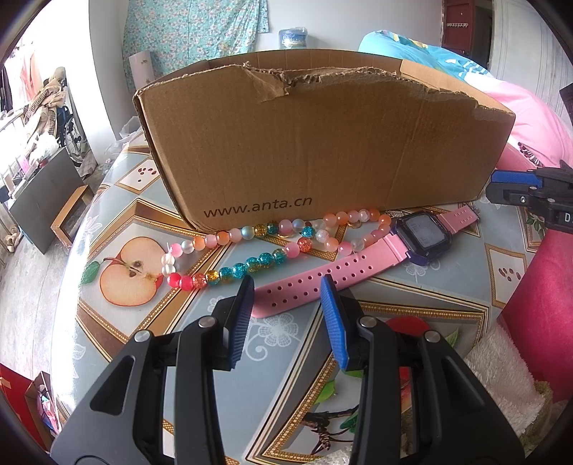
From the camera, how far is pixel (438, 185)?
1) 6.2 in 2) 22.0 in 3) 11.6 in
1
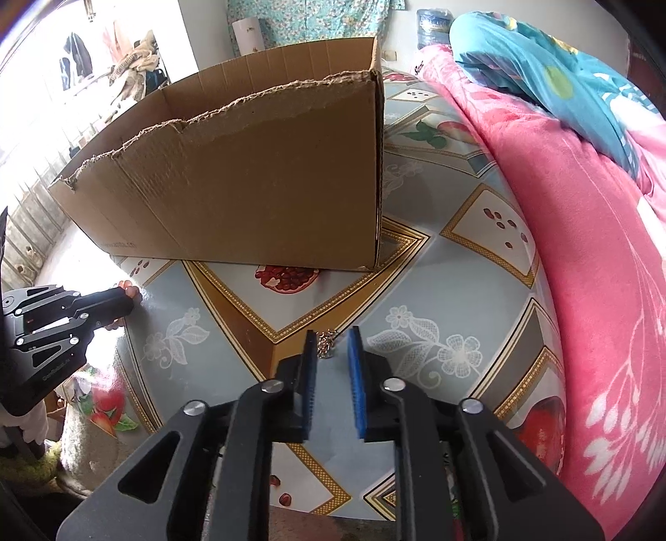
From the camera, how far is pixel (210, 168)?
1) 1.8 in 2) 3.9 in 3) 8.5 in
2
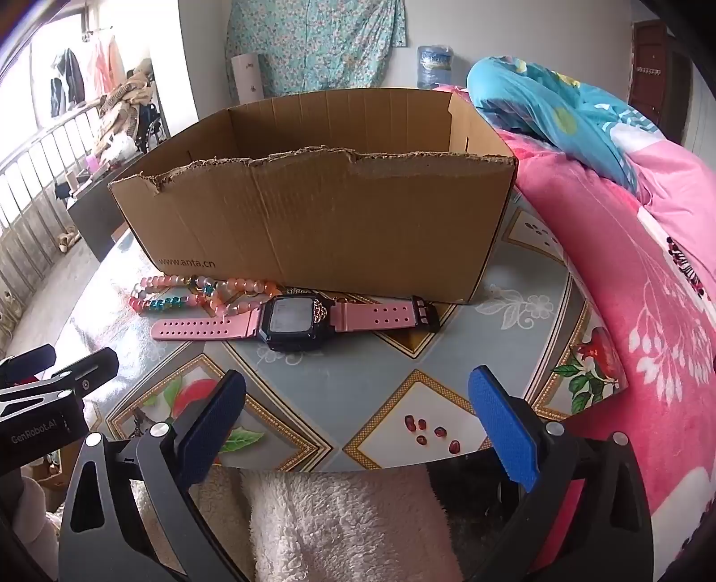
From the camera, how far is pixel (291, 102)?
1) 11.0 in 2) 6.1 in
1
